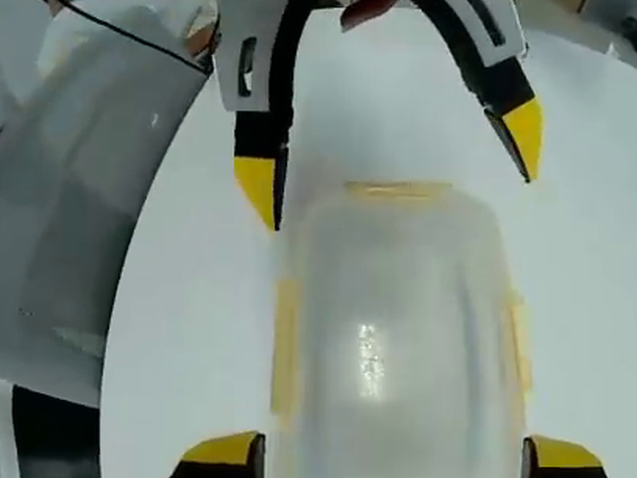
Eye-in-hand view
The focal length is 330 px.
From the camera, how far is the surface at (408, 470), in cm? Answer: That's 15.9 centimeters.
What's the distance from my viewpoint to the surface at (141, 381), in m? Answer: 0.212 meters from the camera.
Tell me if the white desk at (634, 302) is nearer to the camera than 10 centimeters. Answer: no
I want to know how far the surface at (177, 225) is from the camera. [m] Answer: About 0.281 meters.
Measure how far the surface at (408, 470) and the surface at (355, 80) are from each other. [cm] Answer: Close to 39.1 centimeters.
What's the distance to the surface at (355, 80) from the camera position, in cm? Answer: Estimated at 36.3 centimeters.
